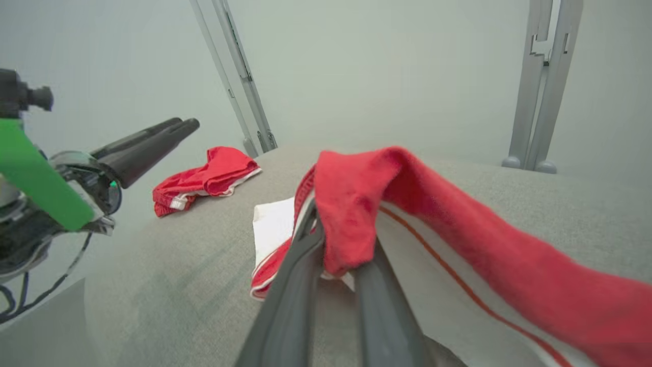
[request] Where along the depth axis is the surface at (446, 46), counting from the camera? A rough figure will do. Reply in plain English.
[reply] It's 567 mm away.
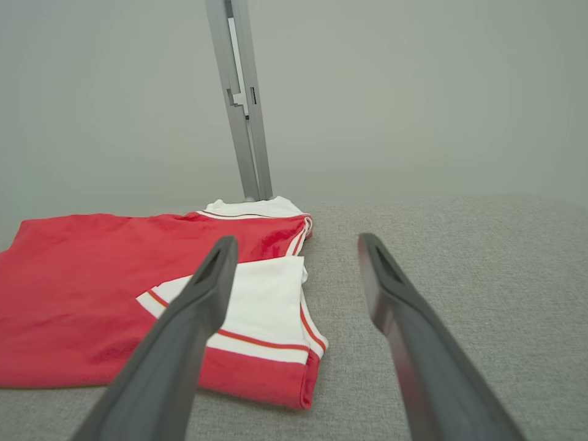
[request] Where along the depth axis is the white sleeve seen at (261, 307), counting from the camera? A rough figure will do. Reply in plain English.
[reply] It's 236 mm away.
